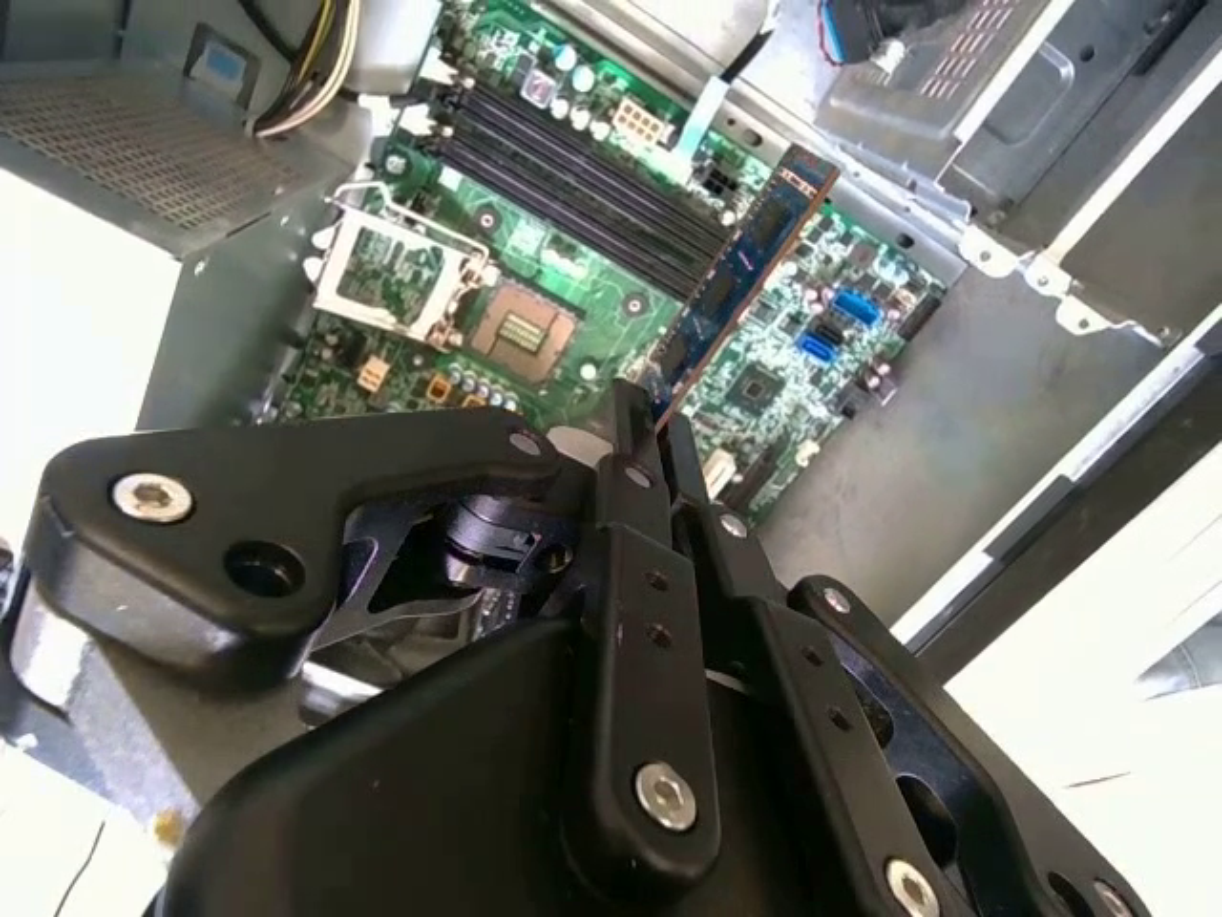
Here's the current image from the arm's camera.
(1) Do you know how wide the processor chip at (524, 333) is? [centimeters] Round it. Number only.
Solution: 4
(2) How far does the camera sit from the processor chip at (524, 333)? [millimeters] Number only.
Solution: 352
